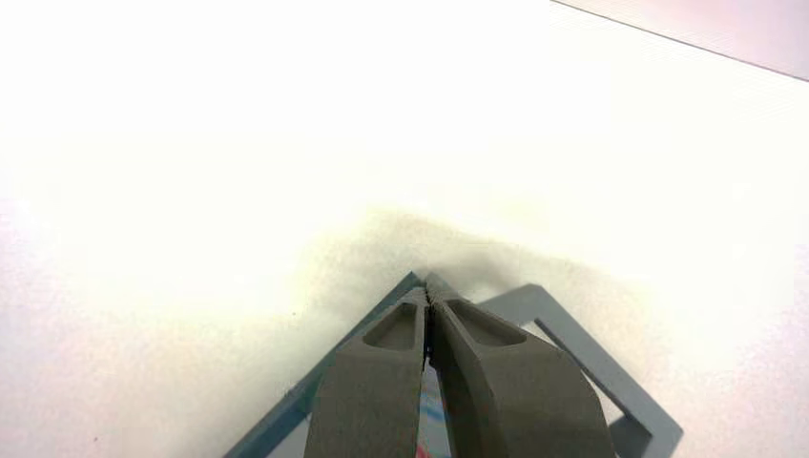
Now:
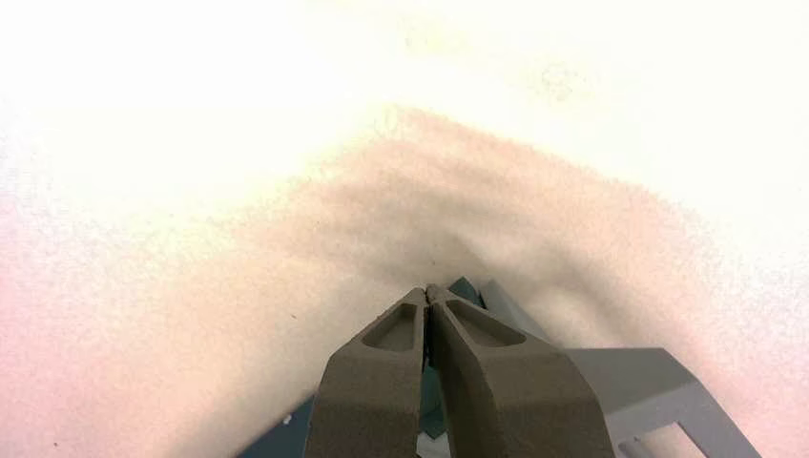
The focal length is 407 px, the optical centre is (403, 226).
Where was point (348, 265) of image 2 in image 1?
[332, 266]
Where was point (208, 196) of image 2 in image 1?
[240, 223]
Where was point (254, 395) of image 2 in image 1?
[260, 377]
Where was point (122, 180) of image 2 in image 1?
[185, 215]
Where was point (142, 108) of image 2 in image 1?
[204, 169]
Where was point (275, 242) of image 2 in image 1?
[282, 253]
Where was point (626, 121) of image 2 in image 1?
[503, 163]
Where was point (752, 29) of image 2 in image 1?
[564, 110]
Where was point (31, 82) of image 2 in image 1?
[140, 158]
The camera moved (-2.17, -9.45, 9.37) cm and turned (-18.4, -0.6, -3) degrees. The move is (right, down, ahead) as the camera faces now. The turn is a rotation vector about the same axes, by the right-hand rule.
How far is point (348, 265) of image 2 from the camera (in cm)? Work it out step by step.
Same point in image 1: (332, 266)
Lens distortion: small
Without the rotation = (332, 266) rotated by (18.4, 0.6, 3) degrees = (336, 130)
Shift in y = 130 - 265 = -135 px
Pixels from centre = 130 - 226 = -96 px
Depth = (focal length * move down - pixels from centre * move ahead) / shift = (407 * (-9.45) - (-96) * 9.37) / (-135) = (-3846.15 - (-899.52)) / (-135) = -2946.63 / (-135) = 21.8 cm
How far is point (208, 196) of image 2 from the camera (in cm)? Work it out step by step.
Same point in image 1: (240, 223)
Lens distortion: small
Without the rotation = (240, 223) rotated by (18.4, 0.6, 3) degrees = (239, 78)
Shift in y = 78 - 196 = -118 px
Pixels from centre = 78 - 226 = -148 px
Depth = (focal length * move down - pixels from centre * move ahead) / shift = (407 * (-9.45) - (-148) * 9.37) / (-118) = (-3846.15 - (-1386.76)) / (-118) = -2459.39 / (-118) = 20.8 cm
